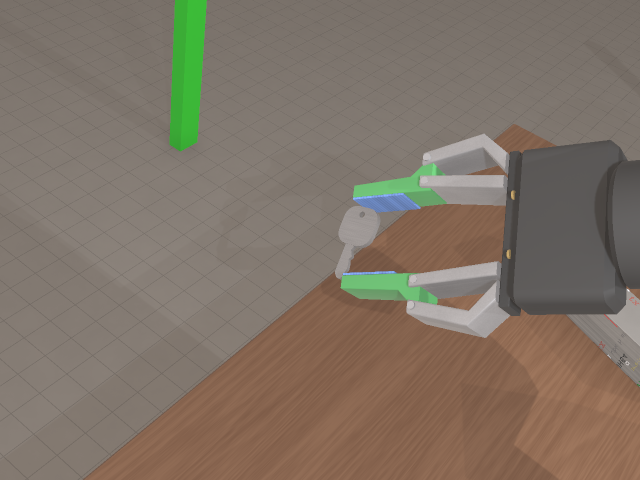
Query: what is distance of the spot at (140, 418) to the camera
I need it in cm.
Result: The depth is 135 centimeters.
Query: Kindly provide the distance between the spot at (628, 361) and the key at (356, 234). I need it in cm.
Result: About 37 centimeters, straight-line.
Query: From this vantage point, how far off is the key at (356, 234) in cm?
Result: Approximately 51 centimeters.
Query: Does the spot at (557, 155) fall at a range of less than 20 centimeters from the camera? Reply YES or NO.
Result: NO
